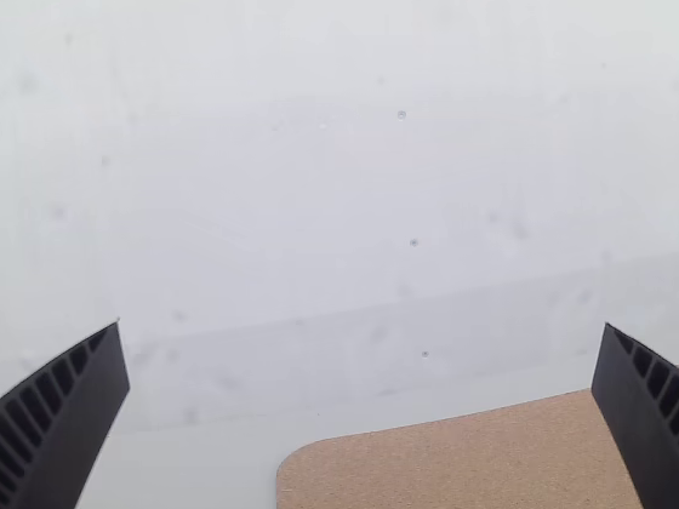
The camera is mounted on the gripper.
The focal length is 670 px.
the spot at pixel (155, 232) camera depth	711 millimeters
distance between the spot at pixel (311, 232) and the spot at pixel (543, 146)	273 millimeters
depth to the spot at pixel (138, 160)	677 millimeters
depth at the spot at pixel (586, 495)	366 millimeters
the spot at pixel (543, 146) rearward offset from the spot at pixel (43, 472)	610 millimeters
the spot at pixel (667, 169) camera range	719 millimeters
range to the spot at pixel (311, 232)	724 millimeters
